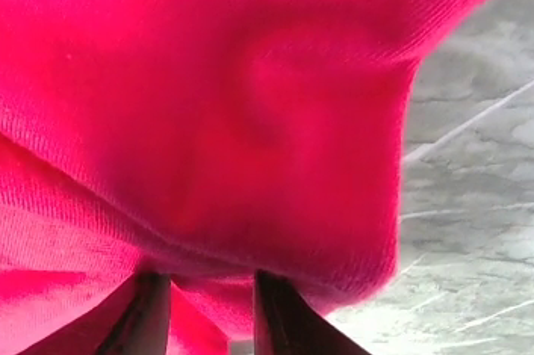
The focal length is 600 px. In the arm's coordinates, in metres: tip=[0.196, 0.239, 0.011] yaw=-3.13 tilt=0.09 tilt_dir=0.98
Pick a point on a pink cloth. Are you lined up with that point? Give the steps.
Pink cloth: pixel (46, 68)
Spot straight below the gripper: (210, 268)
Error right in the image ≈ -0.023 m
Error up in the image ≈ 0.067 m
Image right, in the arm's axes = (cos(yaw), sin(yaw)) = (cos(-3.13), sin(-3.13)) = (-1.000, -0.012)
Image up, in the arm's axes = (-sin(yaw), cos(yaw)) = (0.012, -1.000)
Move = error right · image right + error up · image up = -0.023 · (-1.000, -0.012) + 0.067 · (0.012, -1.000) = (0.024, -0.067) m
New position = tip + move = (0.196, 0.239) + (0.024, -0.067) = (0.220, 0.172) m
Distance to move = √(0.024² + (-0.067)²) = 0.071 m
Lined up (within 0.02 m)? 0.071 ≥ 0.02, so no
